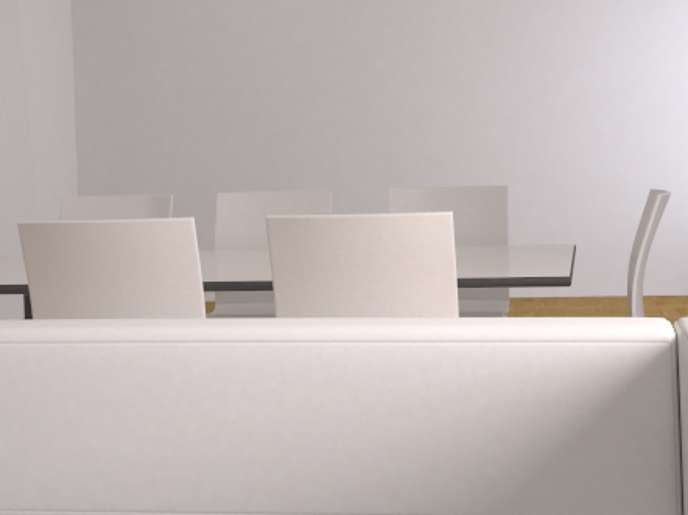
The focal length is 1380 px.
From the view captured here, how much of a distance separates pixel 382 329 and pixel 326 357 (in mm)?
81

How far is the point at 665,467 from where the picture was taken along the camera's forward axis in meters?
1.70

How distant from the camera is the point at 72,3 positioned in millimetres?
10203

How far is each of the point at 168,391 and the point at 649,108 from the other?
8.15 meters

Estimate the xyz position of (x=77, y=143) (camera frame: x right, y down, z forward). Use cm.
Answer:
(-199, -85, 1028)

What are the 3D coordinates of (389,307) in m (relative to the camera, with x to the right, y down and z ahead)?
(0.12, 0.12, 3.49)

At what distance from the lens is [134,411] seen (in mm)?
1823

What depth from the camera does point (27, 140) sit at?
9.40 m

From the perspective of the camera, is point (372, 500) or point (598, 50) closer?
point (372, 500)

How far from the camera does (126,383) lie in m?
1.83

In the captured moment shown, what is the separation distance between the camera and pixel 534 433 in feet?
5.67

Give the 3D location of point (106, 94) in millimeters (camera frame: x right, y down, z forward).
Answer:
(-1760, -1214, 10217)

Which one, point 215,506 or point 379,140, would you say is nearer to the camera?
point 215,506

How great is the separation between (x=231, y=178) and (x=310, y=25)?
125 centimetres

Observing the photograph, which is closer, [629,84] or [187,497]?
[187,497]

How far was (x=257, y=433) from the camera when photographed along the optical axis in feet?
5.87

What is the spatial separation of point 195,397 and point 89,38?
875cm

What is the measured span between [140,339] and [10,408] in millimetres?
197

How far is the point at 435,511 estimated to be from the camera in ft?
5.72

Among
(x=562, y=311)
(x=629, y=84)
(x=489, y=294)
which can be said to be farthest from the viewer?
(x=629, y=84)

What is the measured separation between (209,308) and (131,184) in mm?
1216

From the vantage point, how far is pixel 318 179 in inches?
393

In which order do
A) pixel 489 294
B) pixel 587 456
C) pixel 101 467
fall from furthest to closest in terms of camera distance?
pixel 489 294 > pixel 101 467 > pixel 587 456
